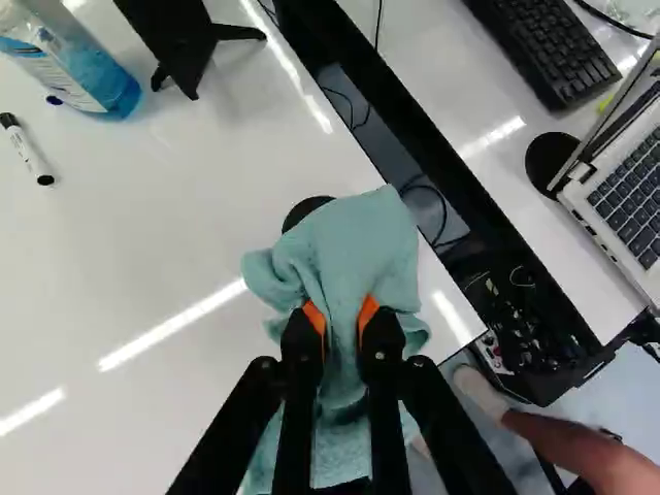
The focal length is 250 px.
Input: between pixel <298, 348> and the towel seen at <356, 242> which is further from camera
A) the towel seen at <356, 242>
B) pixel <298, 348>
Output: A) the towel seen at <356, 242>
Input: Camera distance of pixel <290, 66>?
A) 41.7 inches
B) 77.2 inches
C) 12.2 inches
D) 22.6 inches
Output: C) 12.2 inches
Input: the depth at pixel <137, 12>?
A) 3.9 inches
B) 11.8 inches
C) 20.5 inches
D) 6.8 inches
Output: D) 6.8 inches
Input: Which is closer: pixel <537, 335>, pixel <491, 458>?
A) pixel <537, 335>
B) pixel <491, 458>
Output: B) pixel <491, 458>
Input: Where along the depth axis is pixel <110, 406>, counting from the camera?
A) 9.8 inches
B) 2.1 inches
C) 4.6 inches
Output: A) 9.8 inches
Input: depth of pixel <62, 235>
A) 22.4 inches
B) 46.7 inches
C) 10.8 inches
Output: C) 10.8 inches
